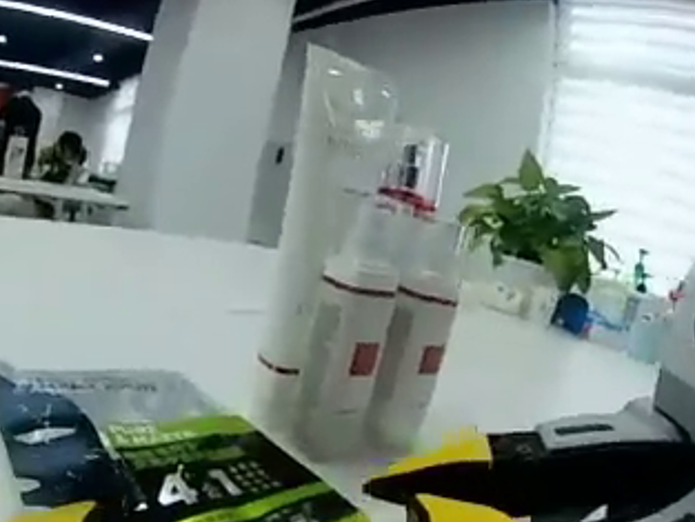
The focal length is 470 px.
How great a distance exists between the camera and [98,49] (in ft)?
13.92

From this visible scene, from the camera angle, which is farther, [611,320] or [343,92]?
[611,320]

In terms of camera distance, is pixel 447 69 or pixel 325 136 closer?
pixel 325 136

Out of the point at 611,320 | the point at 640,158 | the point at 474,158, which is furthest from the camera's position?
the point at 474,158

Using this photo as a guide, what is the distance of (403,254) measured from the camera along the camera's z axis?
0.667ft

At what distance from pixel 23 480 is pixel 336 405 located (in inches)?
5.00

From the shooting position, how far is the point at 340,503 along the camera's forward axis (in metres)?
0.16

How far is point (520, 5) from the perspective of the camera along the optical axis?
8.069 ft

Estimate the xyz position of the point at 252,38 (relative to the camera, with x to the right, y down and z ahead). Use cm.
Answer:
(-53.0, -138.1, 263.6)

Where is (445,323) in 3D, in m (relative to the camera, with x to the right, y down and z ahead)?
(0.048, 0.029, 0.222)

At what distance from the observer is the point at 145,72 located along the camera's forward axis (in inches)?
107.89

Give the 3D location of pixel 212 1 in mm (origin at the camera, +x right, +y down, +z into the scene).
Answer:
(-723, -1564, 2409)

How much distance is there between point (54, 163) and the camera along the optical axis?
2.66 meters

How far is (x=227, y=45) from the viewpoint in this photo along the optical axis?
2.54m

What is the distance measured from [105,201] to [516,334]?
2153mm

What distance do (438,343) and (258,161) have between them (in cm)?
277.2

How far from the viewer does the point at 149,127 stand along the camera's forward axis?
2569 mm

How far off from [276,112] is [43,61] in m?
3.14

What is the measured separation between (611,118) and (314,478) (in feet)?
8.52

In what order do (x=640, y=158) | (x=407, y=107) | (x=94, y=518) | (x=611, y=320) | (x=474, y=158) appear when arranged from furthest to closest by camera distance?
(x=407, y=107), (x=474, y=158), (x=640, y=158), (x=611, y=320), (x=94, y=518)

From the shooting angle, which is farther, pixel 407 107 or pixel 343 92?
pixel 407 107

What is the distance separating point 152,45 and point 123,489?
10.619 ft

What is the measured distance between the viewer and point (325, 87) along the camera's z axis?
0.20 meters
